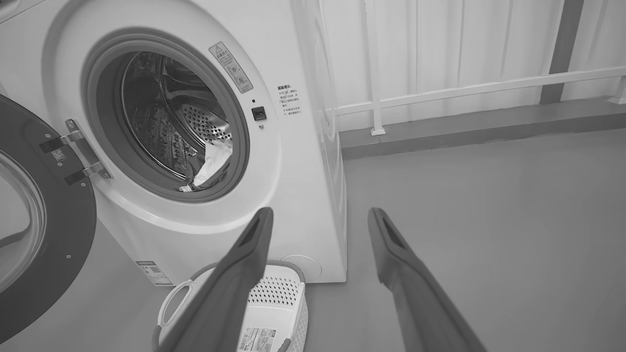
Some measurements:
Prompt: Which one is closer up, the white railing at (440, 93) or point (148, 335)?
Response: point (148, 335)

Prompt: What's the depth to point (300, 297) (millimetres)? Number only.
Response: 430

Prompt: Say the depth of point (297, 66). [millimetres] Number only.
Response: 347

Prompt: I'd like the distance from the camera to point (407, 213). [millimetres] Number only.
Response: 768

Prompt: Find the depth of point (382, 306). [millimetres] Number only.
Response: 526

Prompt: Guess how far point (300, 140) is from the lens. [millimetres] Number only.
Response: 404

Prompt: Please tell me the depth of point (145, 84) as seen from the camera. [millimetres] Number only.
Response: 621

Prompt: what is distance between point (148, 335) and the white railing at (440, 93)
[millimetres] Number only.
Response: 1365

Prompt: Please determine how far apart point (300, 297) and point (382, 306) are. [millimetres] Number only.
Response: 213

